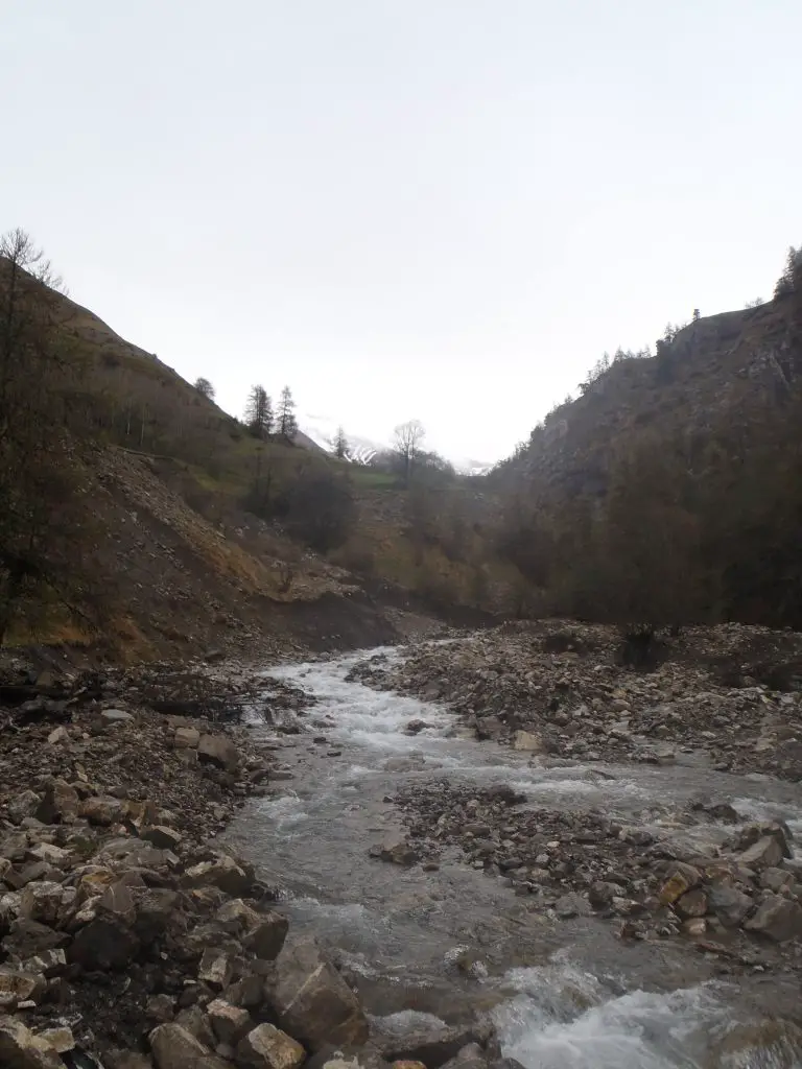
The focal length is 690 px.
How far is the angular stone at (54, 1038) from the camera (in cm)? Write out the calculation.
Opposite edges: (39, 1037), (74, 1037)
True size ≈ 22.1 cm
Apparent size = 74 − 39 = 35 px
Distance from the camera = focal length × true size / apparent size = 690 × 22.1 / 35 = 435.7 cm
